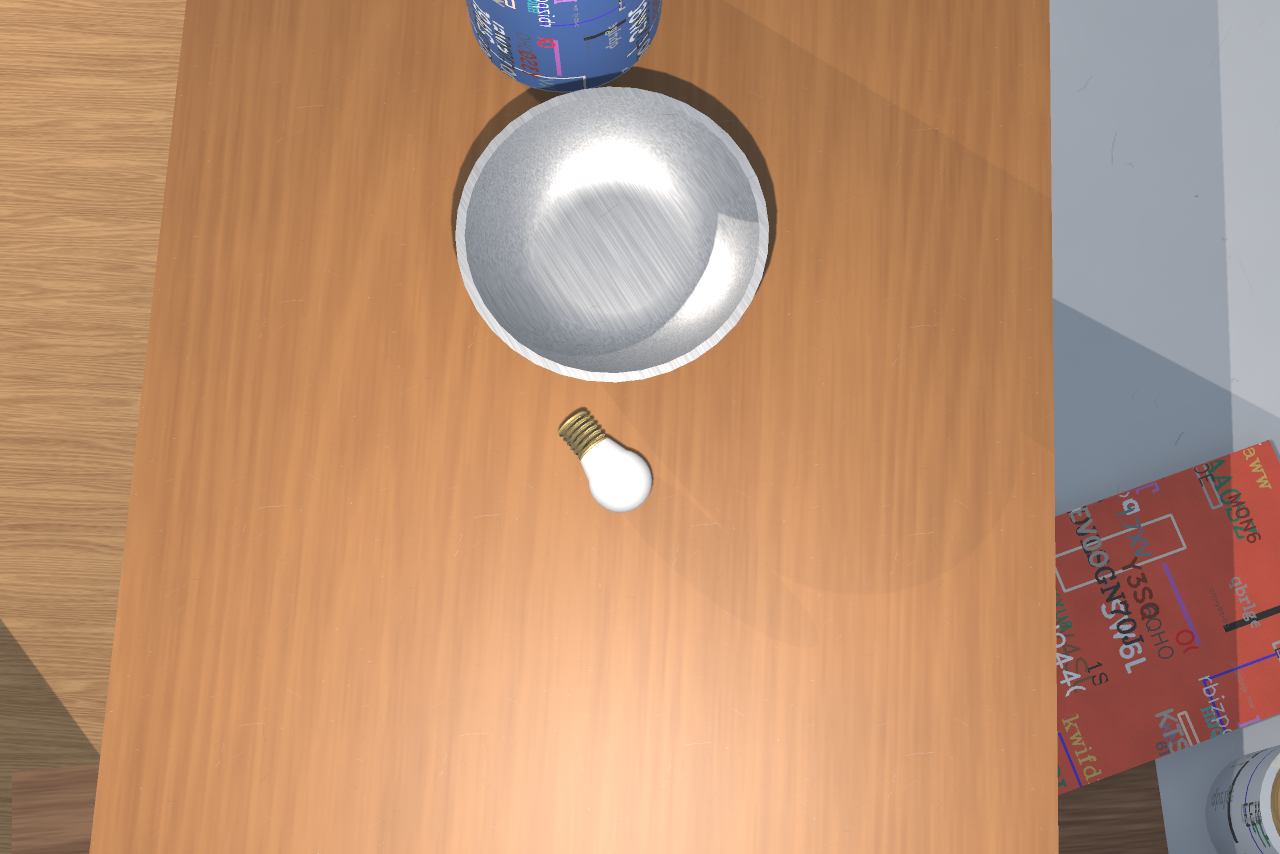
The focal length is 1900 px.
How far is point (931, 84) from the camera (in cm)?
64.7
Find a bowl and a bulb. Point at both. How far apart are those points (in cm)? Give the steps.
Bowl: at (612, 234), depth ≈ 63.0 cm
Bulb: at (607, 465), depth ≈ 59.5 cm
Difference across the image ≈ 7.6 cm
Depth difference = 63.0 − 59.5 = 3.5 cm
Distance = √(difference across the image² + depth difference²) = √(7.6² + 3.5²) = 8.4 cm
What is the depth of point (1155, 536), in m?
1.00
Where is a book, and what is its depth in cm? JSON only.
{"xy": [1167, 615], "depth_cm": 99.2}
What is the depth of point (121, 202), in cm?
174.9
